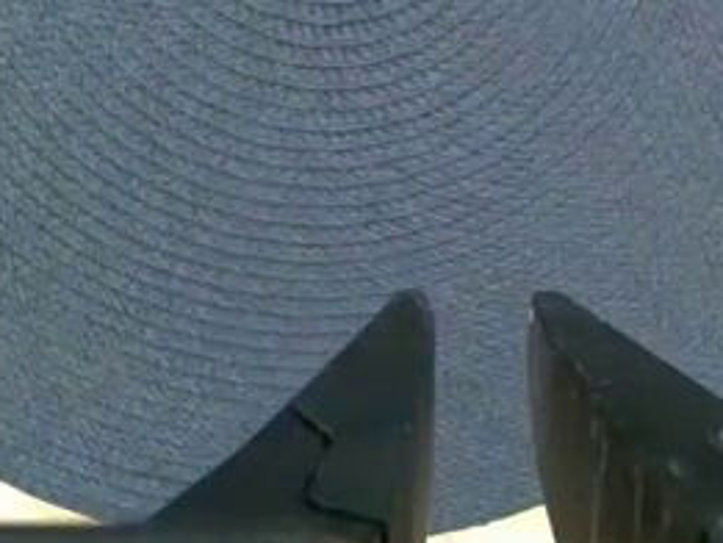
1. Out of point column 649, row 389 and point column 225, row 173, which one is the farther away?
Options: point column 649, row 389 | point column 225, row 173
point column 225, row 173
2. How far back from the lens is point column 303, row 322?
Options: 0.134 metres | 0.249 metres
0.249 metres
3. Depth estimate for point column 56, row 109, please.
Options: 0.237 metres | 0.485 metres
0.237 metres
